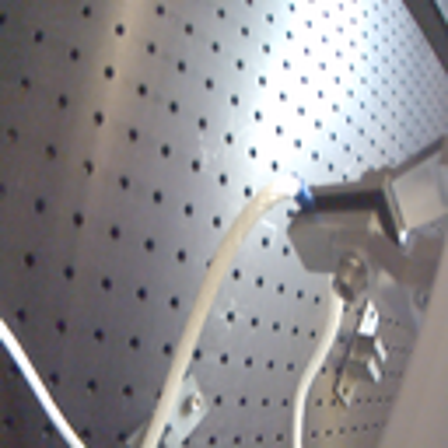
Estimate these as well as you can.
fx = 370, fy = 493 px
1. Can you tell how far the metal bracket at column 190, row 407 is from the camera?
Roughly 9.6 inches.
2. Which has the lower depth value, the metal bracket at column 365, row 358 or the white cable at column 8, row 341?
It's the white cable.
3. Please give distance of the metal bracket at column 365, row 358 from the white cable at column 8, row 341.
Close to 12.7 inches.
